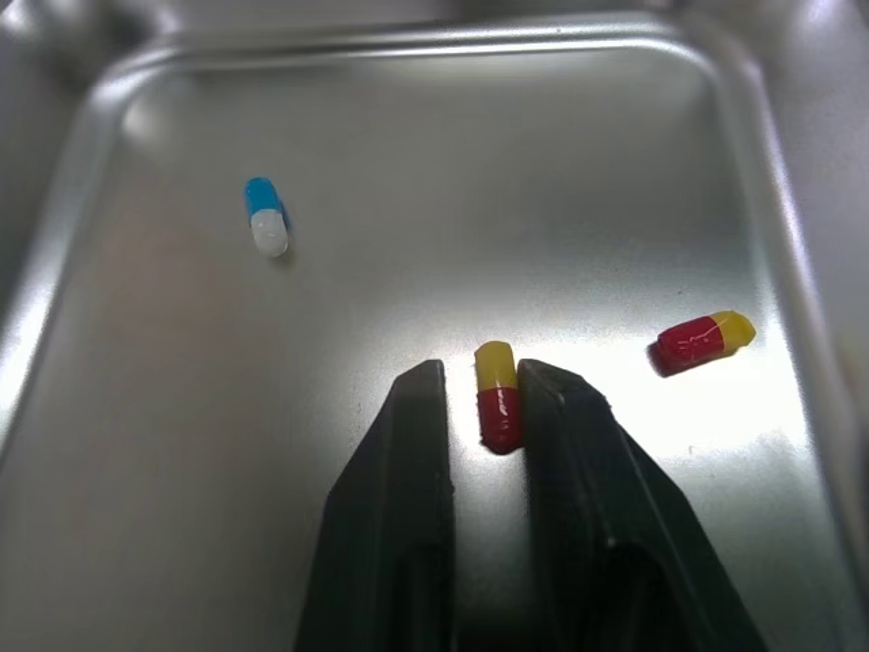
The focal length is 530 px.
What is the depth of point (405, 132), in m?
0.131
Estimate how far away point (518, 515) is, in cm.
9.3
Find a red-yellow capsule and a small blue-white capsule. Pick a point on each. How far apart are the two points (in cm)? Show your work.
Red-yellow capsule: at (496, 367), depth ≈ 10.1 cm
Small blue-white capsule: at (266, 213), depth ≈ 11.5 cm
Gap in the image plane ≈ 5.8 cm
Depth gap = 11.5 - 10.1 = 1.4 cm
Total distance = √(gap in the image plane² + depth gap²) = √(5.8² + 1.4²) = 6.0 cm
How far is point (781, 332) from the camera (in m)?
0.101
